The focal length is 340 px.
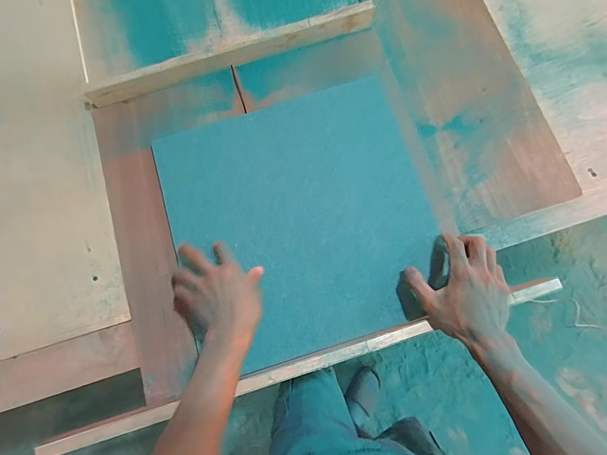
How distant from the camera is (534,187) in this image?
546 millimetres

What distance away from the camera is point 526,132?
568mm

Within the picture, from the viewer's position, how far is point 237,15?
2.083ft

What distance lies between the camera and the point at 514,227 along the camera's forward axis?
0.538 metres

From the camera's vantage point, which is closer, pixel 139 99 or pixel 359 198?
pixel 359 198

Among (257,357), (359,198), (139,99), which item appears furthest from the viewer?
(139,99)

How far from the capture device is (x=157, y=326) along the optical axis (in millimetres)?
514

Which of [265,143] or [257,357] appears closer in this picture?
[257,357]

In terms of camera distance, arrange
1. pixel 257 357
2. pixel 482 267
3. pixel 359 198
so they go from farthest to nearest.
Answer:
pixel 359 198
pixel 257 357
pixel 482 267

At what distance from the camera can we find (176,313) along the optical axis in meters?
0.518

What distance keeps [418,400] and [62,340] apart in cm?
115.7

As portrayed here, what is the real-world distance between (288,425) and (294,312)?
0.745 ft

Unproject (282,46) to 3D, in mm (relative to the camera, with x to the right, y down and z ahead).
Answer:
(-37, -312, 582)

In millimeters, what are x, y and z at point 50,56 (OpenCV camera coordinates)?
(-455, -308, 607)

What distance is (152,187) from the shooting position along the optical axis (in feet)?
1.835

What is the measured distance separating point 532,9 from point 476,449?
51.86 inches

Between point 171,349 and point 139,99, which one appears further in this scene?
point 139,99

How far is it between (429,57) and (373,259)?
38.2 centimetres

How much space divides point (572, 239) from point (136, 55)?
157.0 cm

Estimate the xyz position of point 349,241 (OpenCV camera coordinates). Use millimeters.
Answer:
(71, 21, 520)

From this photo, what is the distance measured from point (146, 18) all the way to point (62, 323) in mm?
563

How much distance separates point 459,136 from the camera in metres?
0.571

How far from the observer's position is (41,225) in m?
0.548
